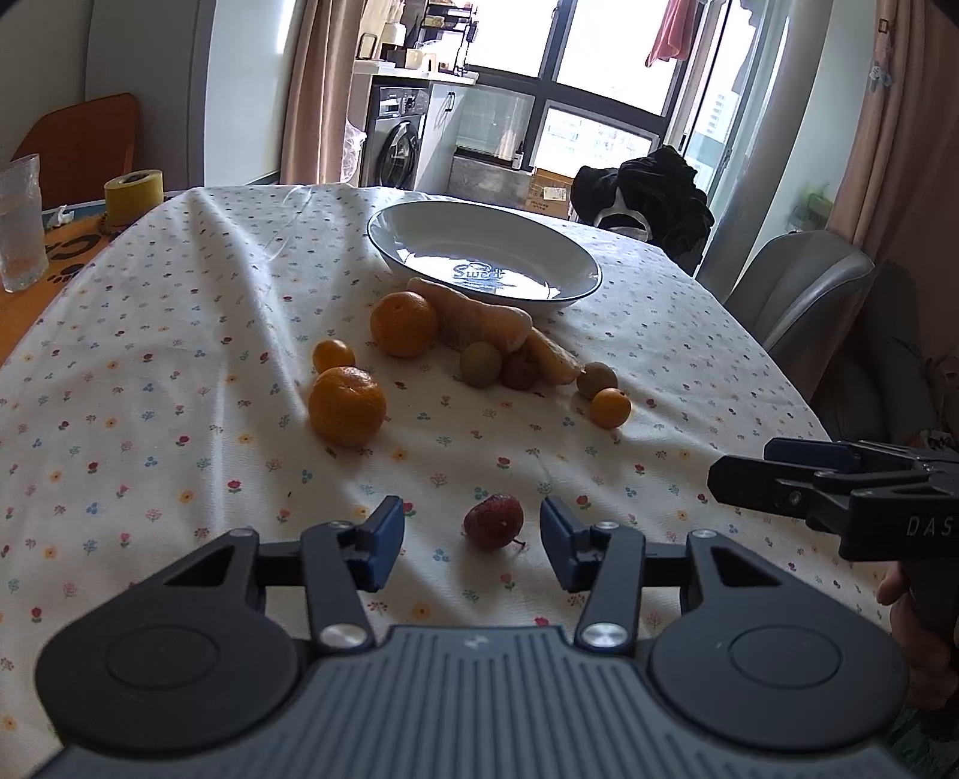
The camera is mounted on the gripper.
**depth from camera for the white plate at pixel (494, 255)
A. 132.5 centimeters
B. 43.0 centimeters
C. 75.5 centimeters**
B

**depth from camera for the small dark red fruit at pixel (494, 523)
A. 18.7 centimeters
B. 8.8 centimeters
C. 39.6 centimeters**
A

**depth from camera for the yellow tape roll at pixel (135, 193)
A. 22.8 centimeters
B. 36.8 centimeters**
B

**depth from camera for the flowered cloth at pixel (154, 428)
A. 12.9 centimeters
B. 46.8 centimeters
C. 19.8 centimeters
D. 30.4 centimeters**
C

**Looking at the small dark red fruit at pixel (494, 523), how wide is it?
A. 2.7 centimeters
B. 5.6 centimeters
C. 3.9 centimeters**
A

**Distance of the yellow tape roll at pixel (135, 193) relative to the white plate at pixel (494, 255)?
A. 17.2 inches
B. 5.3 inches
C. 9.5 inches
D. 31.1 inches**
A

